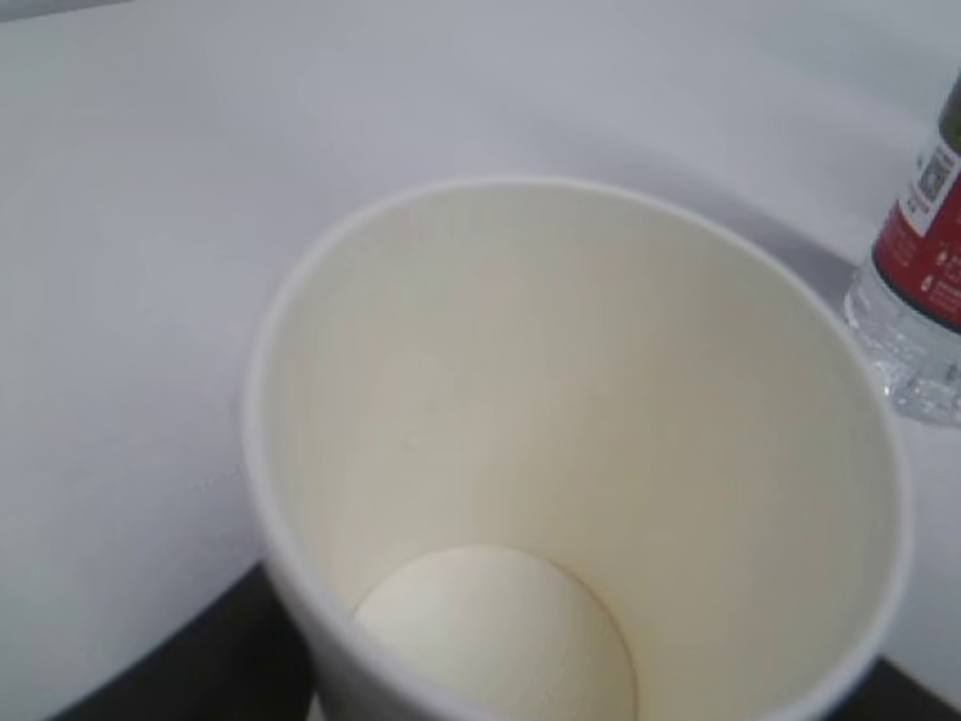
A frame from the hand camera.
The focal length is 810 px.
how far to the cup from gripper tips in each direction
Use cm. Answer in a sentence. The move that takes the tool tip to the cup, in its own frame, is 0.9 centimeters right, 0.9 centimeters up and 2.4 centimeters forward.
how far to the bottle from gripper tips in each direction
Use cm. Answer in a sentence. The move that takes the tool tip to the bottle, in its own frame, is 11.5 centimeters right, 0.9 centimeters up and 11.4 centimeters forward.
